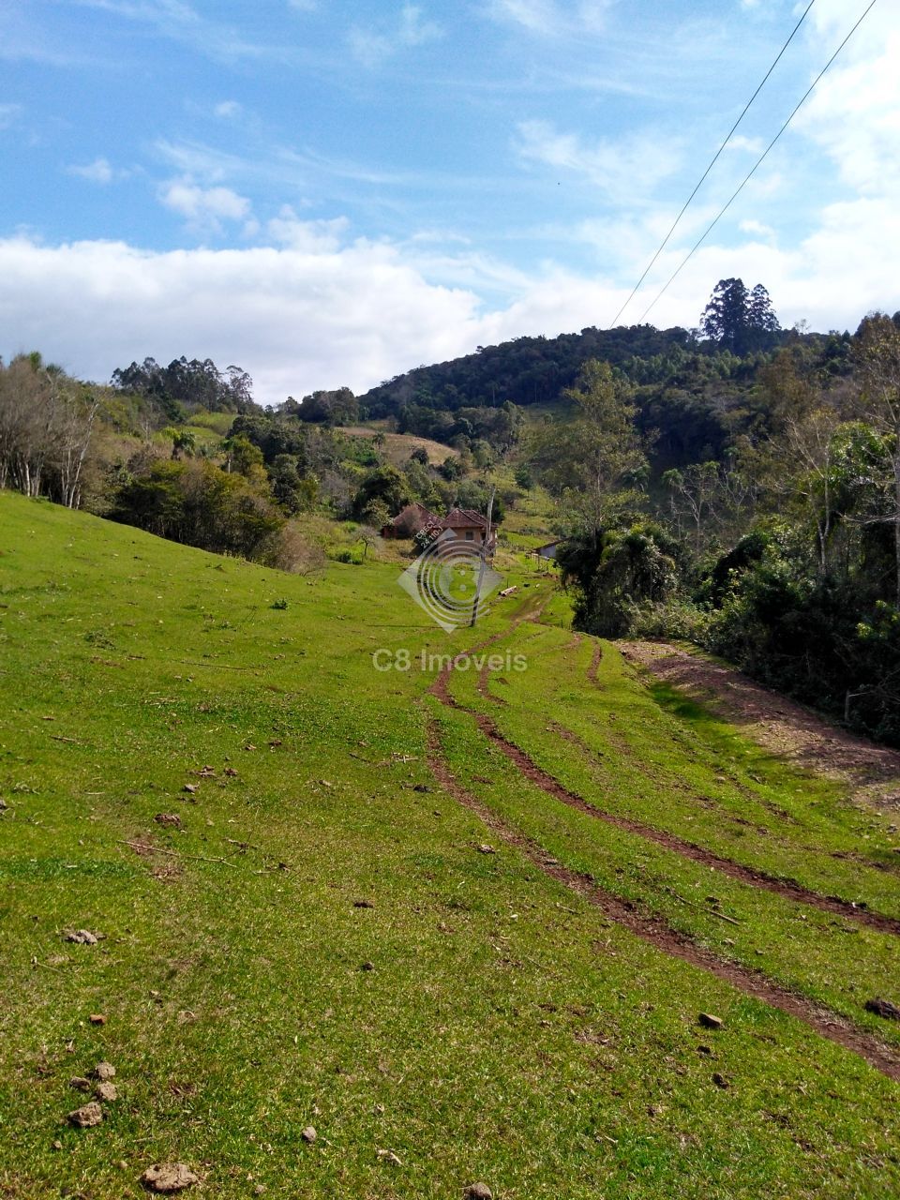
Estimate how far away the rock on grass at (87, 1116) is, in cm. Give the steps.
Edge pixels: (68, 1123), (101, 1105)
Actual size ≈ 27.8 cm
Apparent size = √((101 − 68)² + (1123 − 1105)²) = 38 px
Focal length ≈ 700 px
Depth = focal length × actual size / apparent size = 700 × 27.8 / 38 = 512.1 cm
